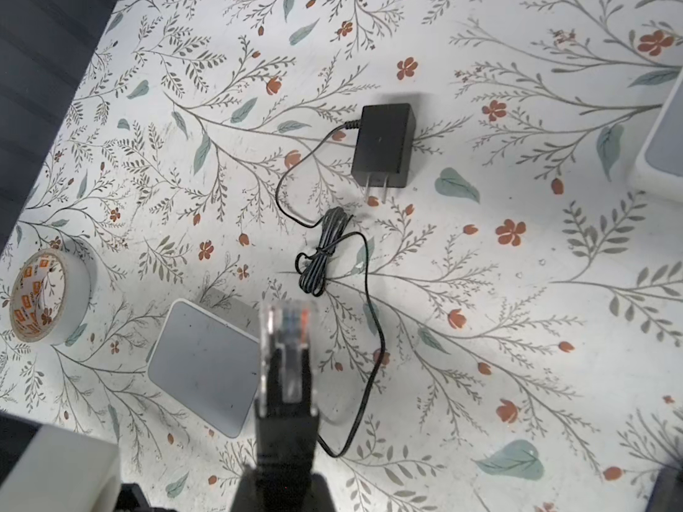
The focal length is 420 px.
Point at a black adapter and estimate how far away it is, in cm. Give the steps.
Position in the image: (387, 122)
Opposite edges: (356, 142), (410, 150)
Span in pixels = √((410 − 356)² + (150 − 142)²) = 55 px
Physical span ≈ 3.7 cm
Distance from the camera = focal length × physical span / span in pixels = 420 × 3.7 / 55 = 28.3 cm
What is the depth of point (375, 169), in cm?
28.6
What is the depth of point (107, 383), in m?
0.386
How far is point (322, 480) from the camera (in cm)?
8.9
